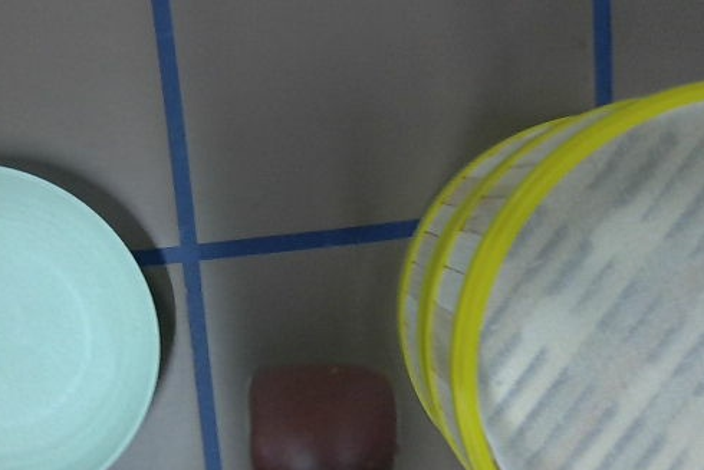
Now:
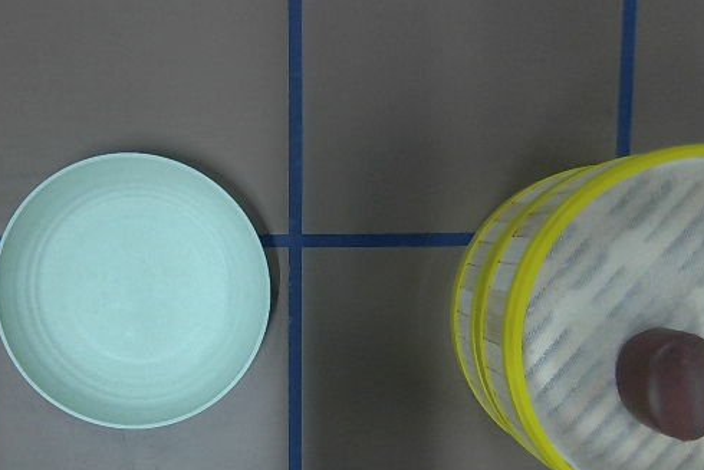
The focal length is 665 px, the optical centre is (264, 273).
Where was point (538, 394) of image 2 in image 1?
[511, 438]
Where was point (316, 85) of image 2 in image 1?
[194, 46]
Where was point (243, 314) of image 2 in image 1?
[131, 354]
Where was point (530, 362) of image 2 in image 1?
[498, 397]
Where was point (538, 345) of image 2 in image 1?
[506, 374]
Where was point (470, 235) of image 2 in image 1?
[414, 222]
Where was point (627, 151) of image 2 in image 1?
[609, 96]
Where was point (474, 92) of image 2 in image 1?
[403, 35]
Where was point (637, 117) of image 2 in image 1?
[618, 47]
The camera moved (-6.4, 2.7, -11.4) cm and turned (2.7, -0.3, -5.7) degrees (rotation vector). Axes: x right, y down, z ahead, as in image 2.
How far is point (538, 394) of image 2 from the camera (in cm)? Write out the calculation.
Same point in image 1: (511, 438)
Lens distortion: small
Corrected for the turn = (511, 438) rotated by (-2.7, 0.3, 5.7) degrees = (499, 496)
Shift in y = 496 - 394 = 102 px
Pixels from centre = 496 - 273 = 223 px
Depth = (focal length * move down - pixels from centre * move ahead) / shift = (665 * 2.7 - 223 * (-11.4)) / 102 = (1795.5 - (-2542.2)) / 102 = 4337.7 / 102 = 42.5 cm
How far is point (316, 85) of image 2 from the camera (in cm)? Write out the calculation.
Same point in image 1: (194, 46)
Lens distortion: small
Corrected for the turn = (194, 46) rotated by (-2.7, 0.3, 5.7) degrees = (220, 75)
Shift in x = 220 - 316 = -96 px
Pixels from centre = 220 - 264 = -44 px
Depth = (focal length * move right - pixels from centre * move ahead) / shift = (665 * (-6.4) - (-44) * (-11.4)) / (-96) = (-4256 - 501.6) / (-96) = -4757.6 / (-96) = 49.6 cm
